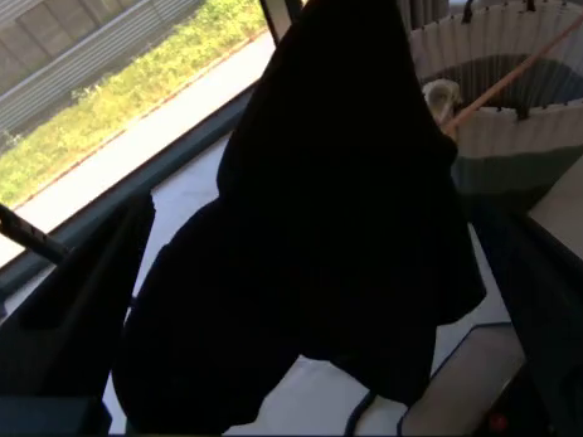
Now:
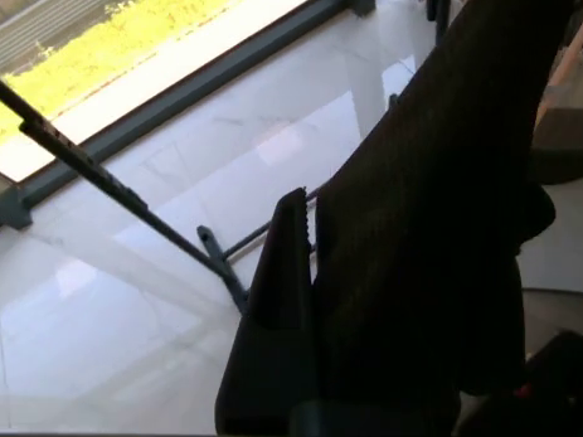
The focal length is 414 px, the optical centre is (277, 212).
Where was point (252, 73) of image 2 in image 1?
[215, 146]
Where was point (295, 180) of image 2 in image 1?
hidden
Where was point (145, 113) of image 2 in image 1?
[115, 193]
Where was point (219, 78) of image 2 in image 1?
[184, 154]
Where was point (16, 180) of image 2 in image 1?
out of view
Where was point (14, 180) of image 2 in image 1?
out of view
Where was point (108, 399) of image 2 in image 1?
out of view
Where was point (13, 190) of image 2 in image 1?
out of view
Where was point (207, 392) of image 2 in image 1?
out of view
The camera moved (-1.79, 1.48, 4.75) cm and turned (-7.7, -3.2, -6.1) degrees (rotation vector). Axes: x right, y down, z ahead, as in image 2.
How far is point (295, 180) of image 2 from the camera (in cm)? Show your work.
Match in image 1: hidden, so can't triangulate
Depth ~ 102.7 cm
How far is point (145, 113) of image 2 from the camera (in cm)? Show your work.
Match in image 1: (115, 193)
Lens distortion: small
Without the rotation = (115, 193) rotated by (7.7, 3.2, 6.1) degrees = (144, 122)
Parallax in y = 122 - 113 = 9 px, too small to triangulate
Depth ~ 119.3 cm
